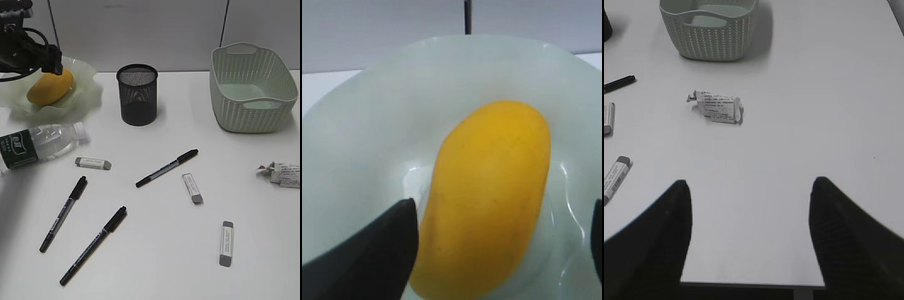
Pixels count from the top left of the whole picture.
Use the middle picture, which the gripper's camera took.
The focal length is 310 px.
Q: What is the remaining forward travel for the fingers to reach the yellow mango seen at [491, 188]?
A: The forward distance from the fingertips along the gripper's pointing direction to the yellow mango seen at [491, 188] is 1.5 in.
